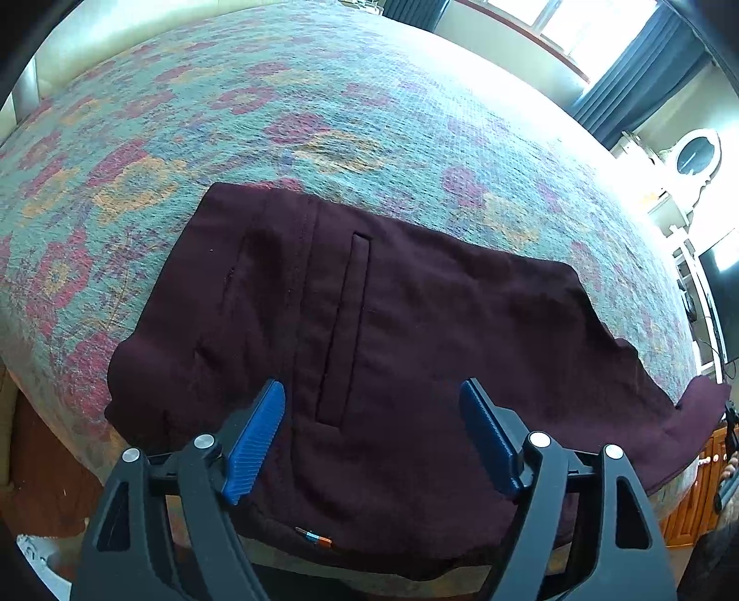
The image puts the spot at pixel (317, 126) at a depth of 0.23 meters.
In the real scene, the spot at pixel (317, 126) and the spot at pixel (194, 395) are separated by 0.25 meters, point to point.
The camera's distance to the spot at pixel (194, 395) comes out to 0.10 meters.
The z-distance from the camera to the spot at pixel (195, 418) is 0.10 meters.
